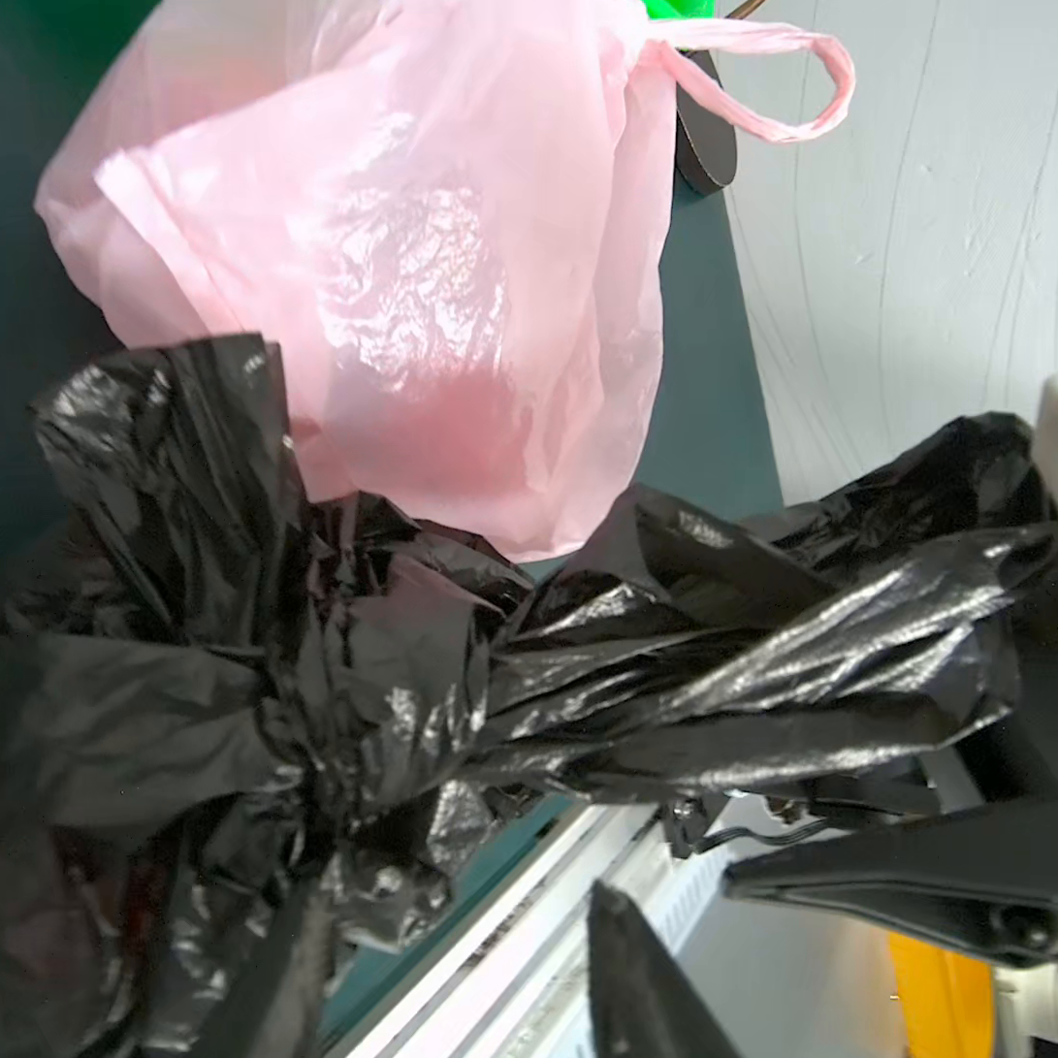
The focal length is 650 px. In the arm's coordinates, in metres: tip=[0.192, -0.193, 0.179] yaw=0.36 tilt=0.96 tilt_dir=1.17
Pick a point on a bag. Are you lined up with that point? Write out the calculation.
Bag: pixel (377, 180)
Spot straight below the gripper: (287, 864)
Offset right in the image ≈ 0.020 m
Offset up in the image ≈ 0.155 m
Image right, in the arm's axes = (cos(yaw), sin(yaw)) = (cos(0.36), sin(0.36)) = (0.936, 0.352)
Image up, in the arm's axes = (-sin(yaw), cos(yaw)) = (-0.352, 0.936)
Move = offset right × image right + offset up × image up = 0.020 × (0.936, 0.352) + 0.155 × (-0.352, 0.936) = (-0.036, 0.152) m
New position = tip + move = (0.192, -0.193) + (-0.036, 0.152) = (0.156, -0.041) m
Length of the move = √((-0.036)² + 0.152²) = 0.156 m
Lined up (within 0.02 m)? 0.156 ≥ 0.02, so no
